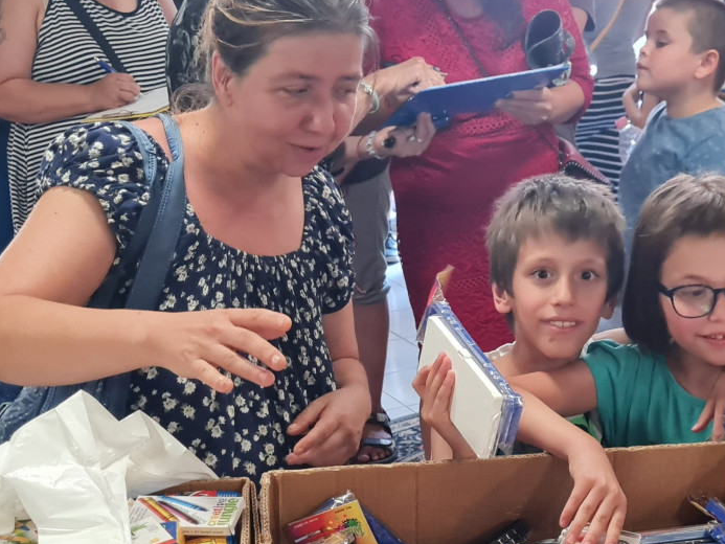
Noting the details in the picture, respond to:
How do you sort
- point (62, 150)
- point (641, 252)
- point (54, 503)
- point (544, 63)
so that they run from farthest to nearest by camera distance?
point (544, 63)
point (641, 252)
point (62, 150)
point (54, 503)

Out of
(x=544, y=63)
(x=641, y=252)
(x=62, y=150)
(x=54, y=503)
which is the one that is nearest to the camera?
(x=54, y=503)

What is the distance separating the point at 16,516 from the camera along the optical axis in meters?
0.93

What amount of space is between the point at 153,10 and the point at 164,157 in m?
1.23

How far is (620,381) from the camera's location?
51.7 inches

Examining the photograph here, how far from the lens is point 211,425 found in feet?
3.77

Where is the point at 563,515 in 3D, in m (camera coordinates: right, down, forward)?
(0.21, 0.25, 0.99)

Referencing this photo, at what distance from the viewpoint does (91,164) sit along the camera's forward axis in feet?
3.59

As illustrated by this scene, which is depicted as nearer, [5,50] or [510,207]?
[510,207]

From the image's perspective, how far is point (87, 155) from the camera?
1103 mm

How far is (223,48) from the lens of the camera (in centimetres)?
116

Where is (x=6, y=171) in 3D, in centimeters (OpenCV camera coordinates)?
(-92, -26, 241)

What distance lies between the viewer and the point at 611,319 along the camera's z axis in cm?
149

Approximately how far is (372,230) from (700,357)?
3.65 feet

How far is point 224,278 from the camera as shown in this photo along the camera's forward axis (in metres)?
1.19

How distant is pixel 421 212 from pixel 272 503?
1.26m

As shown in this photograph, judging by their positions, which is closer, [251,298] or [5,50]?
[251,298]

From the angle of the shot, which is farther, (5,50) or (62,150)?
(5,50)

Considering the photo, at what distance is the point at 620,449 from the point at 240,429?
45 cm

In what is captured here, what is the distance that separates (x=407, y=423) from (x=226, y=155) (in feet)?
6.32

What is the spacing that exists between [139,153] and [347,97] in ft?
0.86

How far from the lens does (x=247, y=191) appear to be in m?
1.24

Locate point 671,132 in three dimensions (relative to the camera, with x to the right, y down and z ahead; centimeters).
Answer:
(66, -30, 211)
